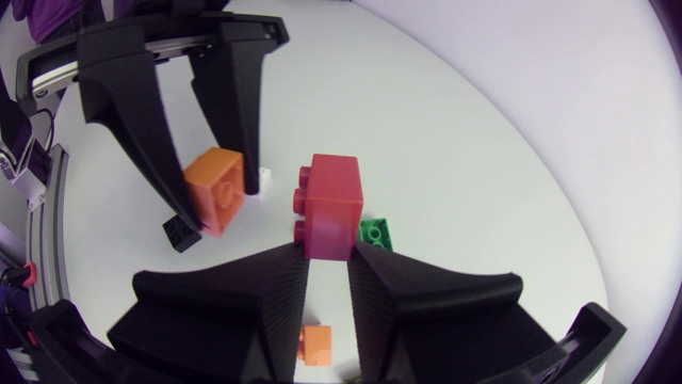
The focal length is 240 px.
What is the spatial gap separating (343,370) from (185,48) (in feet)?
0.903

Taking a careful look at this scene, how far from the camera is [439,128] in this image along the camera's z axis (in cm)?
37.7

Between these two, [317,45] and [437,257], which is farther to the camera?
[317,45]

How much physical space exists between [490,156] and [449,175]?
0.417 ft

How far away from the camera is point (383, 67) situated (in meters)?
0.453

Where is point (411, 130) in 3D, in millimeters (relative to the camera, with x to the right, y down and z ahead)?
(125, -77, 361)

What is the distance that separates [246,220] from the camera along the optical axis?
0.808 ft

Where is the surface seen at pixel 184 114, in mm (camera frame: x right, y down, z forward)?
(-224, -99, 312)

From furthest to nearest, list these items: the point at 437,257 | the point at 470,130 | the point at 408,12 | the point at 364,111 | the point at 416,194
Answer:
1. the point at 408,12
2. the point at 470,130
3. the point at 364,111
4. the point at 416,194
5. the point at 437,257

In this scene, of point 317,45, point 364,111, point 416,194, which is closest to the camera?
point 416,194

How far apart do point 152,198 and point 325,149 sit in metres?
0.231

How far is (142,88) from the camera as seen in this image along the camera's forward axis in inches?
2.44

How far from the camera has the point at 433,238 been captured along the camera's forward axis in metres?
0.268

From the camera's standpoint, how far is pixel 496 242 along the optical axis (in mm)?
276

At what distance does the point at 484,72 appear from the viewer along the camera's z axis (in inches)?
18.50

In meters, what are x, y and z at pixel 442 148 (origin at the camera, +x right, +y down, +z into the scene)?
(0.174, -0.048, 0.352)

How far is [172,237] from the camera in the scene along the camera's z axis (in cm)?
19.9

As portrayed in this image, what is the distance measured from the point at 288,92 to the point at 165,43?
294 mm

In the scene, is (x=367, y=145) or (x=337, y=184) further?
(x=367, y=145)

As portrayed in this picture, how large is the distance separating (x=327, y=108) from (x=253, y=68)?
0.854 ft

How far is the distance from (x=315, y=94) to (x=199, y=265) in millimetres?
296

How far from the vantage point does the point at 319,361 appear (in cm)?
13.4

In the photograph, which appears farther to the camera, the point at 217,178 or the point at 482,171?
the point at 482,171
